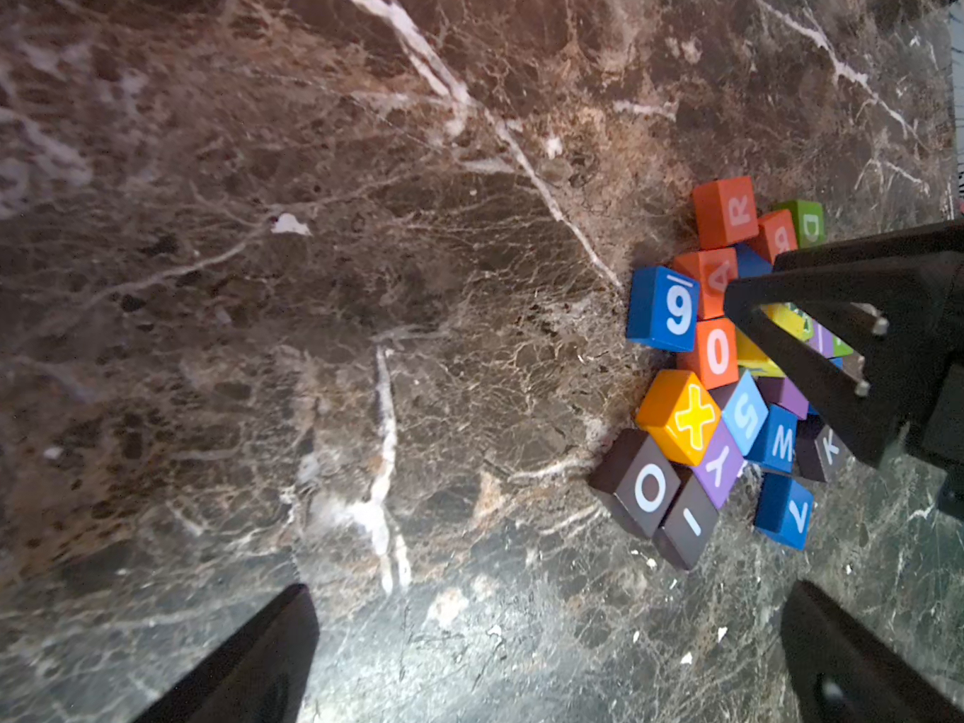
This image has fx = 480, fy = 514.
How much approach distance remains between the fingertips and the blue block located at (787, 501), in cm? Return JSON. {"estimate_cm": 13.1}
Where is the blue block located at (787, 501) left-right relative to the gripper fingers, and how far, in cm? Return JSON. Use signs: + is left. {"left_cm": -13.2}
